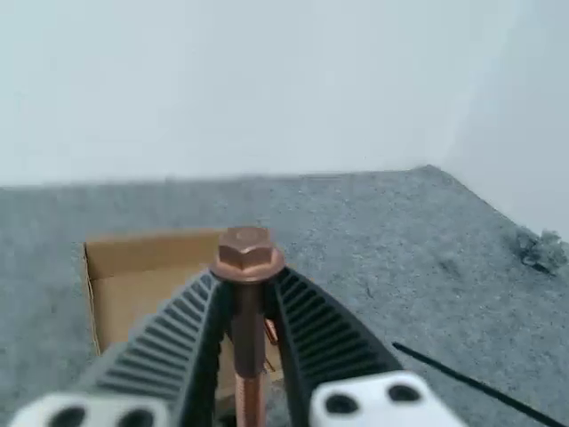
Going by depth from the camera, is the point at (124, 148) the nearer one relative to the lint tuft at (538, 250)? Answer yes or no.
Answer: yes
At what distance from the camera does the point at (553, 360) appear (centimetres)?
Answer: 40.3
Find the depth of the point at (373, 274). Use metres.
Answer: 0.440
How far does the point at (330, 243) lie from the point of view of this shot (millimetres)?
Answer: 467
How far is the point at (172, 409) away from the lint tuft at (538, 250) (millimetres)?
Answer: 591
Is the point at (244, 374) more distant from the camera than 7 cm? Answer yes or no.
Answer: yes
